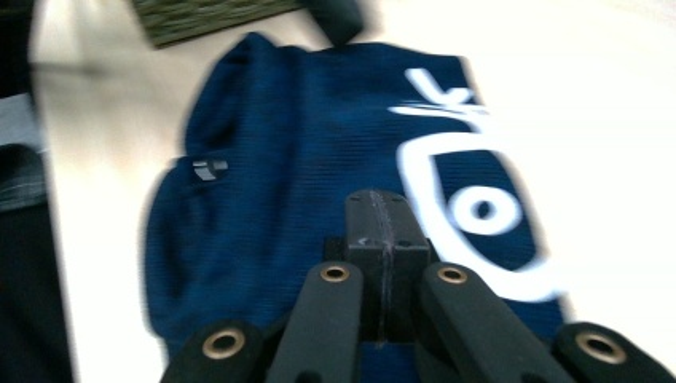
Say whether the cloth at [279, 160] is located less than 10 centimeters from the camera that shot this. no
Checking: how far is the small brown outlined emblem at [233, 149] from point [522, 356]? I can't find the small brown outlined emblem in this picture.
